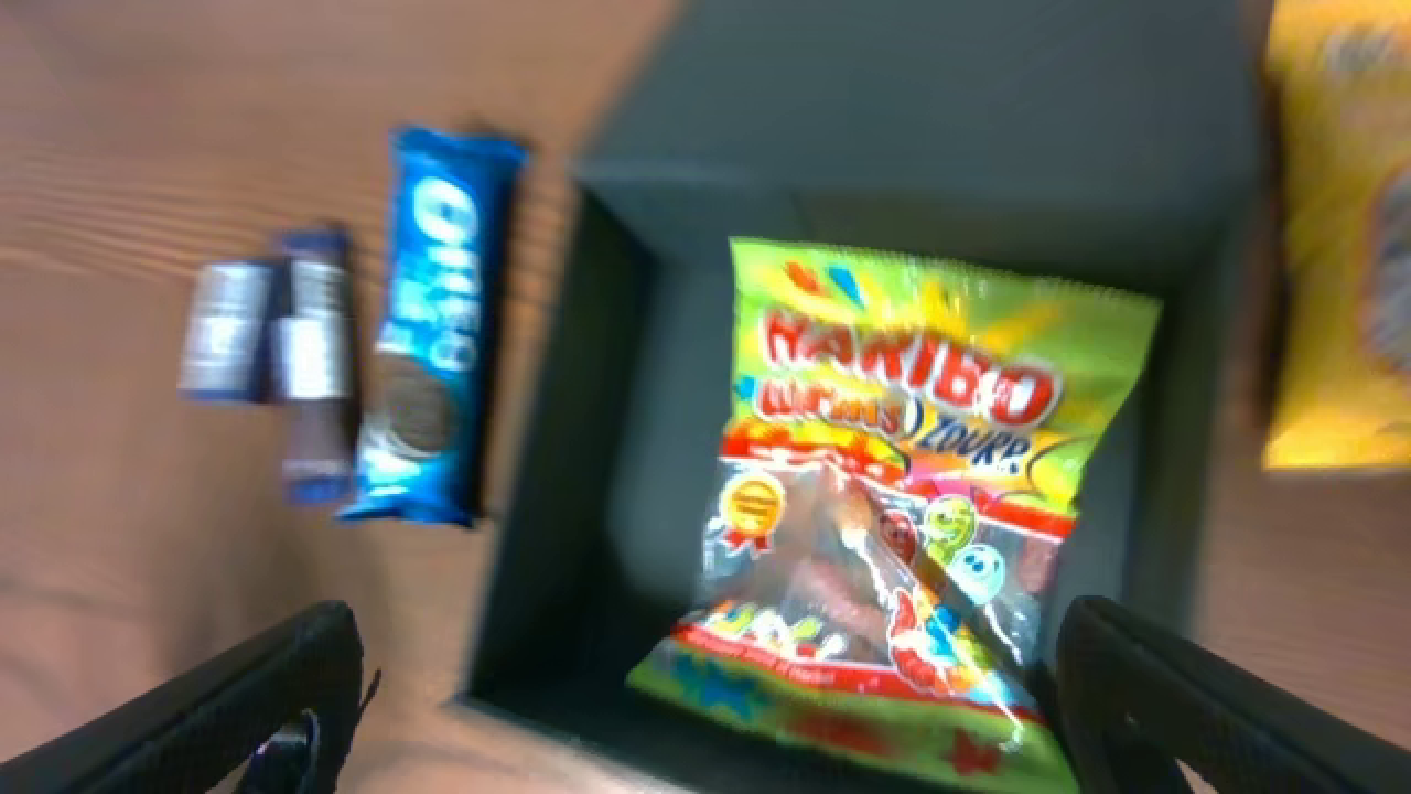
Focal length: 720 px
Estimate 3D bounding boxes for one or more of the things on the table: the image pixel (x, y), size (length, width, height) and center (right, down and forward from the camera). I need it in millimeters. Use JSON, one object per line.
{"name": "blue Oreo packet", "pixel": [419, 444], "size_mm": [180, 45, 42], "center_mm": [-118, -35, 325]}

